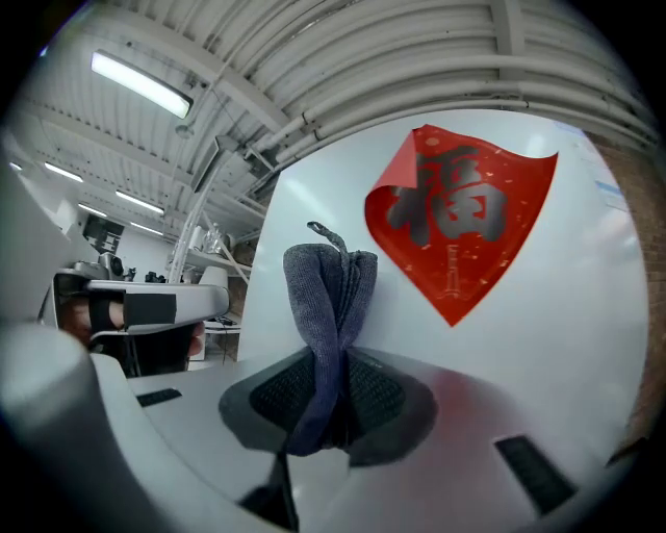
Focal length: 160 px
- How much distance separates the camera from the surface at <272, 200>?
[A] 6.5 in [B] 10.2 in [C] 4.1 in [D] 16.2 in
- B
- Depth of the surface at <399, 273> from the viewer?
[A] 2.5 in [B] 4.5 in
- B
- I want to know how far the surface at <349, 181> is from the camera.
[A] 3.5 in [B] 12.4 in [C] 23.4 in [D] 6.6 in
- D
- Tell me: the surface at <219, 329> or the surface at <450, 154>, which is nearer the camera?
[A] the surface at <219, 329> [B] the surface at <450, 154>
- B
